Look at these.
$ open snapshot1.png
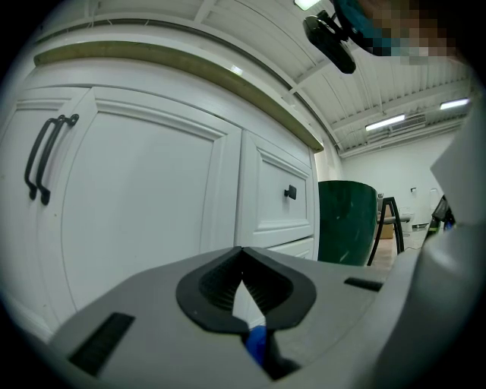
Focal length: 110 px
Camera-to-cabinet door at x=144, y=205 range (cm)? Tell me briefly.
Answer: Roughly 11.4 centimeters.
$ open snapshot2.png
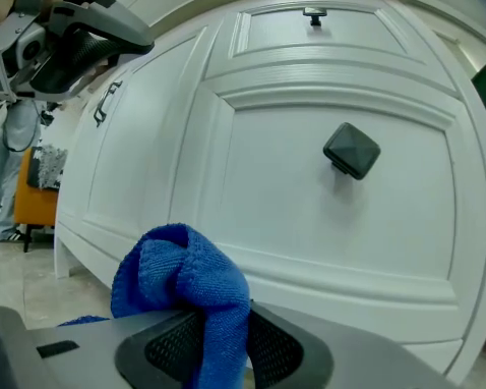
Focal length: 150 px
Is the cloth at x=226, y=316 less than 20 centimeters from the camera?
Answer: yes
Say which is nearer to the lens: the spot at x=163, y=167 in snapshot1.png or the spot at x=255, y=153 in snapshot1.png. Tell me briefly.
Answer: The spot at x=163, y=167 in snapshot1.png, it seems.
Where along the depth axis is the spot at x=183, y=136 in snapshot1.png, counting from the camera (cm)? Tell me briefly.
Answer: Maybe 14.9 centimeters.
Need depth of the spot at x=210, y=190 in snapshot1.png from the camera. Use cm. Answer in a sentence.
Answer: That's 16.2 centimeters.
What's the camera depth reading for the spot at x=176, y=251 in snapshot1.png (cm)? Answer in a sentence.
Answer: I'd estimate 12.7 centimeters.
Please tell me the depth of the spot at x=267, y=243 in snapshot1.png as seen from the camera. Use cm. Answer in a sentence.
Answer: It's roughly 20.8 centimeters from the lens.
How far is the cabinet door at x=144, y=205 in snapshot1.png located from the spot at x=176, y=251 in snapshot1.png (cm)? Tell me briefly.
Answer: Estimated: 7.0 centimeters.
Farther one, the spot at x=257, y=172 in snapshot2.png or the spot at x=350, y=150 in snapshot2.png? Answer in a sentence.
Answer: The spot at x=257, y=172 in snapshot2.png is farther.
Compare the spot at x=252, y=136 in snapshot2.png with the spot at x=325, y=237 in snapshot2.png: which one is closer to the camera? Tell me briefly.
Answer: Should be the spot at x=325, y=237 in snapshot2.png.
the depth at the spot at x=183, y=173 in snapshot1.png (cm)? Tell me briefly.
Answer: Looks like 14.6 centimeters.
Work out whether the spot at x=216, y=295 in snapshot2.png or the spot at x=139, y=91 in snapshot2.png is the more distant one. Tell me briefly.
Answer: Probably the spot at x=139, y=91 in snapshot2.png.
